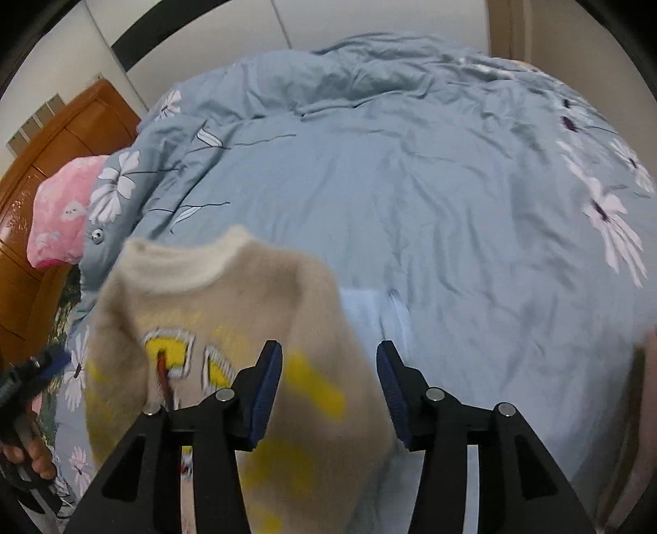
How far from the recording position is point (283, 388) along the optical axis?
13.7 cm

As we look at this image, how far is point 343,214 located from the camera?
30.5 cm

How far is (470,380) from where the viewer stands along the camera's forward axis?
0.173m

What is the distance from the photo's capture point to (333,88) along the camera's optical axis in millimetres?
422

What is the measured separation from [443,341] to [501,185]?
226mm

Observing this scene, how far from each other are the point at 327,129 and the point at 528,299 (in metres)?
0.423

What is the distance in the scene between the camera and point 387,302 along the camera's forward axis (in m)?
0.222

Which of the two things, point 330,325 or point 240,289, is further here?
point 240,289

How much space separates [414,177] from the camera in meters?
0.298

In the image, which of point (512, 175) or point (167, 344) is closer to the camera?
point (167, 344)

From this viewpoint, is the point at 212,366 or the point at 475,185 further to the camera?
the point at 475,185

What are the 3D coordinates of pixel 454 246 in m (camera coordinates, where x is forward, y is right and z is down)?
(0.239, 0.134, -0.036)

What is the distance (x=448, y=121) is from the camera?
0.332 meters

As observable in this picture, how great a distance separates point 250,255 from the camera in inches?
7.94

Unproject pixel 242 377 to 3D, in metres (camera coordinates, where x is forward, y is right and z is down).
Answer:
(0.085, -0.031, 0.036)

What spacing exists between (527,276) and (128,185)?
663 millimetres

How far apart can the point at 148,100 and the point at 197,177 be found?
1509 millimetres
